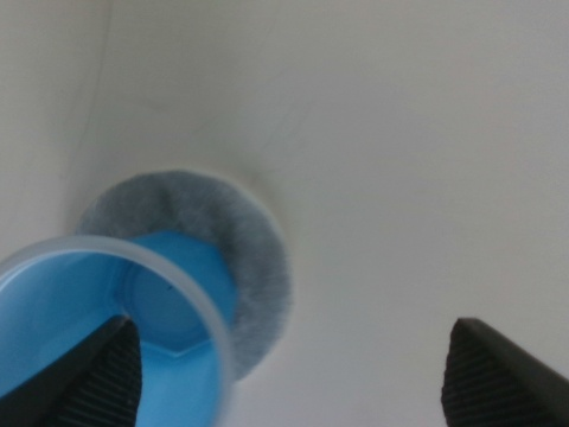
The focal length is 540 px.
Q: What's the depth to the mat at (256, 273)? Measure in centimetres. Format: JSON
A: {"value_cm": 21.4}
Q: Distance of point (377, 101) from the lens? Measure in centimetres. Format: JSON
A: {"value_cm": 20.2}
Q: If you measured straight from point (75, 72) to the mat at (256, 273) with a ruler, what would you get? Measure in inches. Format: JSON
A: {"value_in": 4.2}
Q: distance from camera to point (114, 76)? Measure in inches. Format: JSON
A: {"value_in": 8.2}
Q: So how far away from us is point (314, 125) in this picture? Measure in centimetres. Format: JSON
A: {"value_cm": 20.5}
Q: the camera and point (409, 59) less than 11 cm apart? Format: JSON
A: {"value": false}
